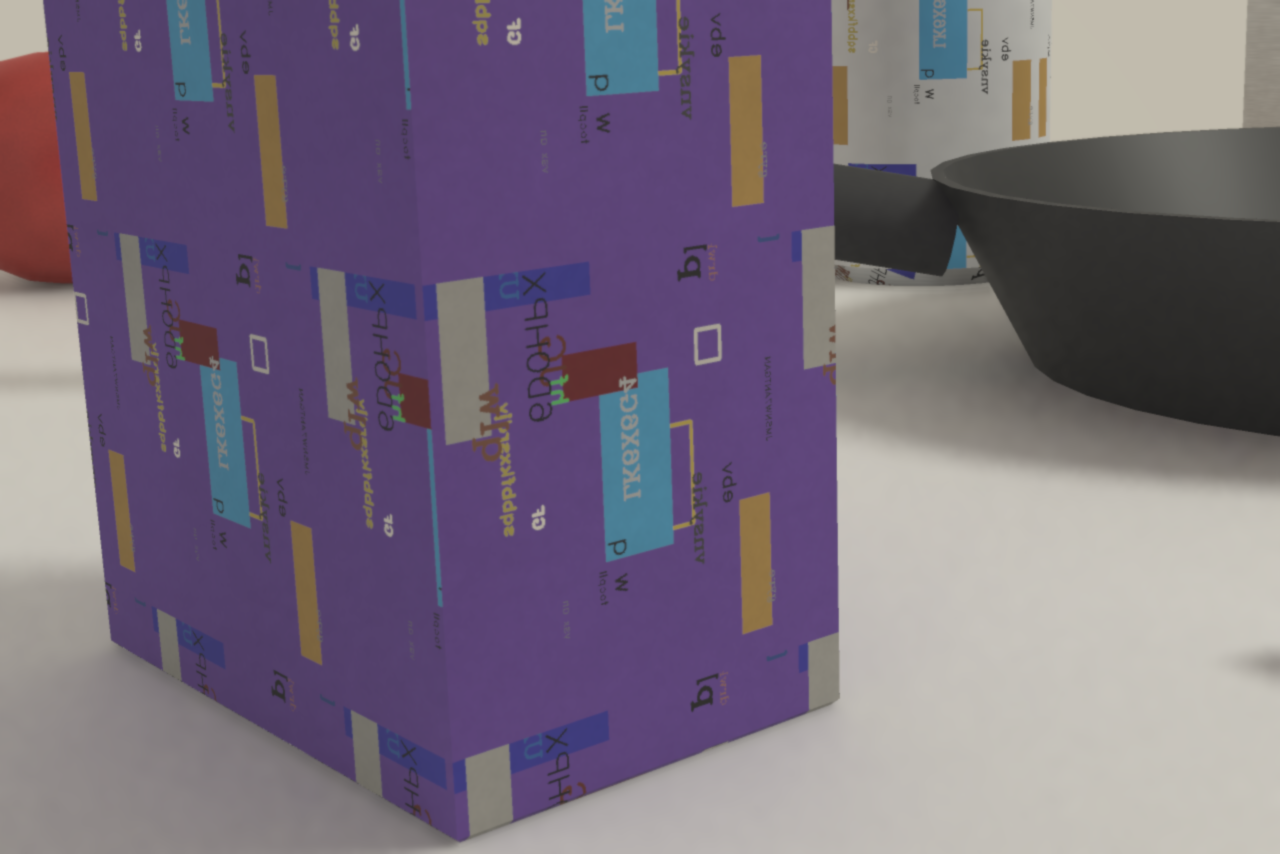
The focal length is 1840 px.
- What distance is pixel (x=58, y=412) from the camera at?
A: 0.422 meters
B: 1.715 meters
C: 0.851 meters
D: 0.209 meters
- A
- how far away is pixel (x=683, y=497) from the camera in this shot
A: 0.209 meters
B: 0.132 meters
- A
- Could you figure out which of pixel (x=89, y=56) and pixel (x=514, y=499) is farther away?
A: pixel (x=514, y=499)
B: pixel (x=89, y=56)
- B
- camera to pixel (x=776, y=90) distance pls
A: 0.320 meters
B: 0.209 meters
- B
